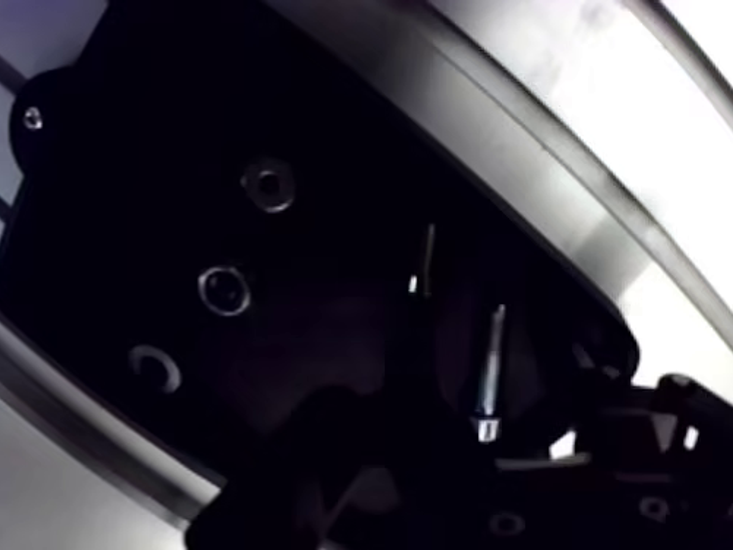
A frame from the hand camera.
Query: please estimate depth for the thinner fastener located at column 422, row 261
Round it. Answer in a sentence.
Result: In this image, the depth of the thinner fastener located at column 422, row 261 is roughly 17 cm.
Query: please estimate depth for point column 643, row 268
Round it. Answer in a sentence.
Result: In this image, the depth of point column 643, row 268 is roughly 17 cm.
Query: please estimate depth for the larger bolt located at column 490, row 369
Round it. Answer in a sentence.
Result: In this image, the depth of the larger bolt located at column 490, row 369 is roughly 18 cm.
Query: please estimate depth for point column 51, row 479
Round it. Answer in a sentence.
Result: In this image, the depth of point column 51, row 479 is roughly 24 cm.
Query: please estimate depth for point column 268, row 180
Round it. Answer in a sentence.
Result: In this image, the depth of point column 268, row 180 is roughly 17 cm.
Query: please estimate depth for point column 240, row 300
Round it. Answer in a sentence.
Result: In this image, the depth of point column 240, row 300 is roughly 18 cm.
